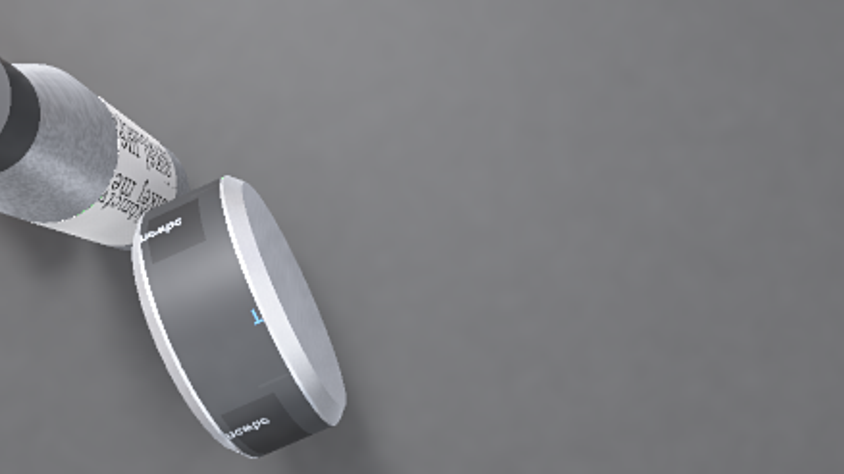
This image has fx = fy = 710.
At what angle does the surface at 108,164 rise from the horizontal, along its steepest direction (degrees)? roughly 89°
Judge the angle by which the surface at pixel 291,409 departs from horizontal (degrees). roughly 50°
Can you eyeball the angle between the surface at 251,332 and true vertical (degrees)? roughly 78°
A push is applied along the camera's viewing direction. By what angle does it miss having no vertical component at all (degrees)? roughly 82°
